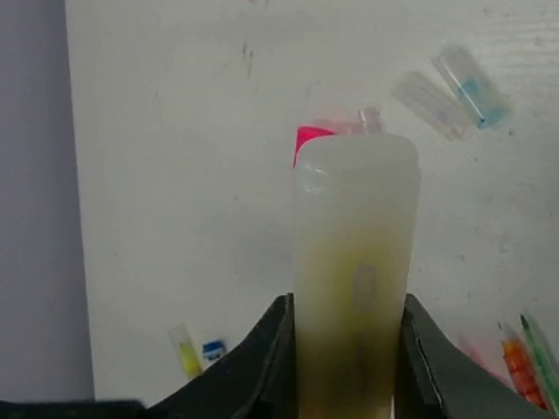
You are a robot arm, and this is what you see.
distance from camera to the spot at (211, 26)?
A: 19.1 cm
B: 38.8 cm
C: 27.2 cm
D: 55.3 cm

B: 38.8 cm

distance from camera to the spot at (529, 75)?
A: 10.7 cm
B: 21.8 cm

B: 21.8 cm

distance from camera to the spot at (255, 251)?
A: 111.8 cm
B: 38.6 cm
C: 65.7 cm

B: 38.6 cm

distance from camera to the spot at (479, 42)?
A: 23.3 cm
B: 11.9 cm

A: 23.3 cm

distance from camera to the spot at (122, 141)?
A: 52.1 cm
B: 17.5 cm
C: 30.2 cm

A: 52.1 cm

